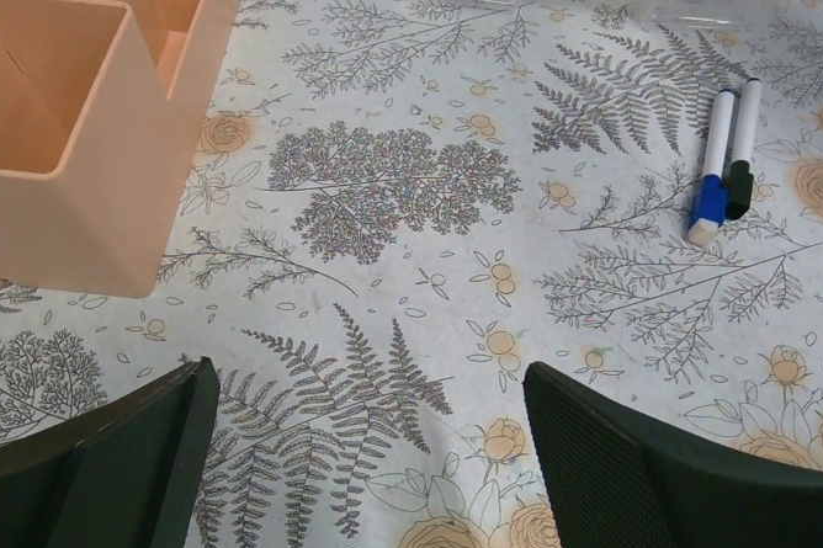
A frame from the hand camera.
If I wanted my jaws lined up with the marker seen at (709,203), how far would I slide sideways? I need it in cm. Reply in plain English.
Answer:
Taken left-right from the claw, the marker seen at (709,203) is located 17.0 centimetres right.
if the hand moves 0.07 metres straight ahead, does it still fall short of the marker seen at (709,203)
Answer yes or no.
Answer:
yes
